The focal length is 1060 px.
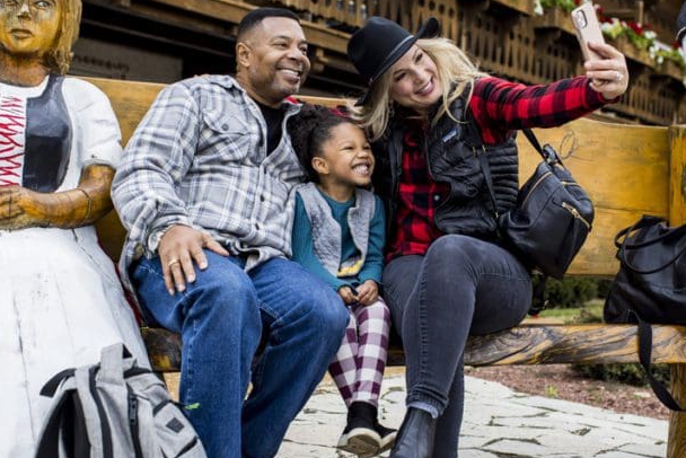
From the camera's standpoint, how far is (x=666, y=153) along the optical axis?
400 centimetres

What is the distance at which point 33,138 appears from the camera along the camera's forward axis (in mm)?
2785

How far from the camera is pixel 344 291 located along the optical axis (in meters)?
2.96

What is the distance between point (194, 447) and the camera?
2.37 metres

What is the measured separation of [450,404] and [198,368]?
0.67 metres

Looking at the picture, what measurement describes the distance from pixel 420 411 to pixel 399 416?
2.85m

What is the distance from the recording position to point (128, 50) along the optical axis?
9.21 m

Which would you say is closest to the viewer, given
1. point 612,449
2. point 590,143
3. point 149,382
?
point 149,382

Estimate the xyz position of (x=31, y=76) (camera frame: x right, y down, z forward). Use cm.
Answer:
(-85, -42, 292)

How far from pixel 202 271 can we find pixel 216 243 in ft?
0.46

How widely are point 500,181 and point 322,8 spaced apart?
19.6 ft

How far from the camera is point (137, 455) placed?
228 cm

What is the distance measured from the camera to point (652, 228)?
347 centimetres

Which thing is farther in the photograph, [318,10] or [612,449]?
[318,10]

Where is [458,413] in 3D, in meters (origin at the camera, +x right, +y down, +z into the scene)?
(0.30, 0.48, 2.77)

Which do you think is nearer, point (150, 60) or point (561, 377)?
point (561, 377)

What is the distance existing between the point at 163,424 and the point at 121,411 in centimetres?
10

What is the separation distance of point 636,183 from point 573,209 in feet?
3.70

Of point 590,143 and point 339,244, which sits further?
point 590,143

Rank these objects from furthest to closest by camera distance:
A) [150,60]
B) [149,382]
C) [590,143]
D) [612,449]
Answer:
[150,60]
[612,449]
[590,143]
[149,382]

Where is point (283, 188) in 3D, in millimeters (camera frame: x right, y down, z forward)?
(-172, -116, 3092)

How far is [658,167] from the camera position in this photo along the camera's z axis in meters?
4.00

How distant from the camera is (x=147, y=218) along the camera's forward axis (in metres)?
2.70
